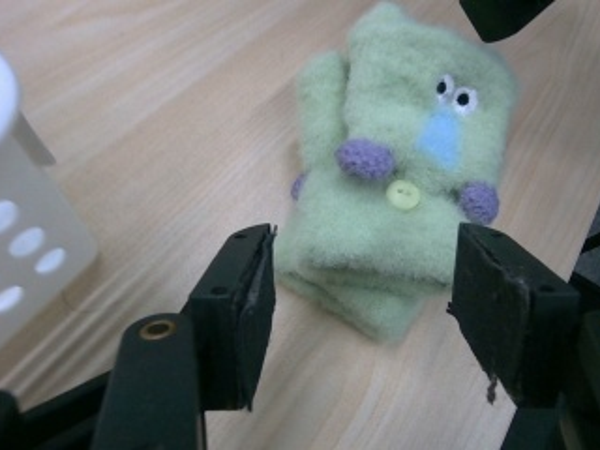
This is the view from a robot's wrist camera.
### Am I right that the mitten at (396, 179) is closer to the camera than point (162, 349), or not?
no

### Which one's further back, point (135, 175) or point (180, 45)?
point (180, 45)

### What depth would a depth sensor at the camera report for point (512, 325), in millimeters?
around 69 mm

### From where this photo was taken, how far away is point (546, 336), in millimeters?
around 65 mm

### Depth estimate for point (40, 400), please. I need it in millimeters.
around 132 mm

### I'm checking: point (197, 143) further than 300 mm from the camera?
no

